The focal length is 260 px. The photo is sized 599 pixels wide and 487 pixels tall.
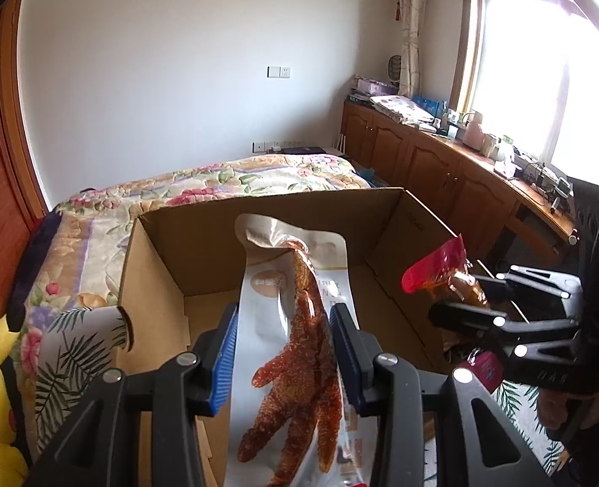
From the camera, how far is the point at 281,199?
252mm

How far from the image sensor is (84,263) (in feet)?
1.841

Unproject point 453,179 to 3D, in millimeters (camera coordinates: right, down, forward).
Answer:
(849, -350, 1213)

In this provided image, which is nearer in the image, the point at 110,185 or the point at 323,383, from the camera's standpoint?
the point at 323,383

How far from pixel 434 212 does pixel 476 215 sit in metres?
0.306

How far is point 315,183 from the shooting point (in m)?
1.097

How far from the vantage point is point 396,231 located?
315 millimetres

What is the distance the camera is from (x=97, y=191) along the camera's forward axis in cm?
87.6

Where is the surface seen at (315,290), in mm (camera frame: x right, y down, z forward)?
(8, 22, 121)

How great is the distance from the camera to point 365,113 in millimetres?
1722

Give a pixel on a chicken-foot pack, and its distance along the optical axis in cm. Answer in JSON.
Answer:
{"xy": [294, 363], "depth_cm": 10.1}

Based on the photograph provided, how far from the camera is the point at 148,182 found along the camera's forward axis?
38.70 inches

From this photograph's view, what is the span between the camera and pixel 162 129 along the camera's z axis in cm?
148.5

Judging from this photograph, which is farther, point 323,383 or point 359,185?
point 359,185

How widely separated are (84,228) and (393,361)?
988 mm

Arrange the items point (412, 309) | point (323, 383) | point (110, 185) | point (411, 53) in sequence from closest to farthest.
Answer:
point (323, 383)
point (412, 309)
point (411, 53)
point (110, 185)

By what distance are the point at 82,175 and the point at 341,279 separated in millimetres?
2082

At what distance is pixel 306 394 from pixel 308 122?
2105 mm
